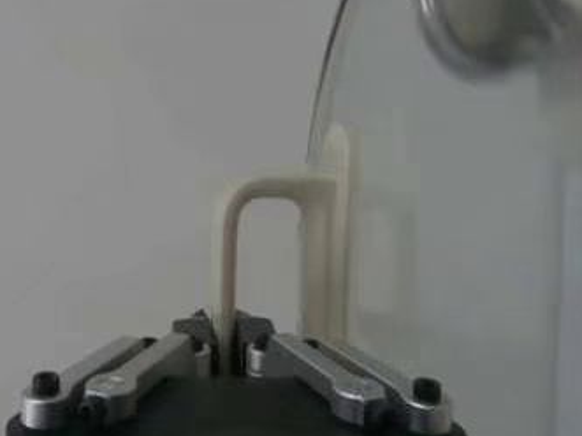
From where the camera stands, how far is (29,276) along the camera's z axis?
0.544m

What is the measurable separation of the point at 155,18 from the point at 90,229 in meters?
0.213

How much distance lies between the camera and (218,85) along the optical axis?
543 mm

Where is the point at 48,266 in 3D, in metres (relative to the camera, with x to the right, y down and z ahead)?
(-0.240, 0.049, 0.546)

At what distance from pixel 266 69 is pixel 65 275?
0.920 ft

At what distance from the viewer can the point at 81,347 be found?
22.15 inches

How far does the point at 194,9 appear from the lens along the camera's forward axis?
529mm

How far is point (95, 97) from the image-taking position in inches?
20.80

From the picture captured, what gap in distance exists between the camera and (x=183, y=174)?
0.551 m

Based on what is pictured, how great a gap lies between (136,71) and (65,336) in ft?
0.892

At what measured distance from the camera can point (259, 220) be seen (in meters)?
0.566

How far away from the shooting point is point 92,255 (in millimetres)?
551

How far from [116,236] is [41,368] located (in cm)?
15.6

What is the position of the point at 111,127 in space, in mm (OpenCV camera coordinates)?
(-173, -87, 535)

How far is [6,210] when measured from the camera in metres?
0.530

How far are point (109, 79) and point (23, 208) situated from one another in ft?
0.497

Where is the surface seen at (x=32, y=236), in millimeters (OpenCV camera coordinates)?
(-254, 19, 539)

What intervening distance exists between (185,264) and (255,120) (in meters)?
0.156
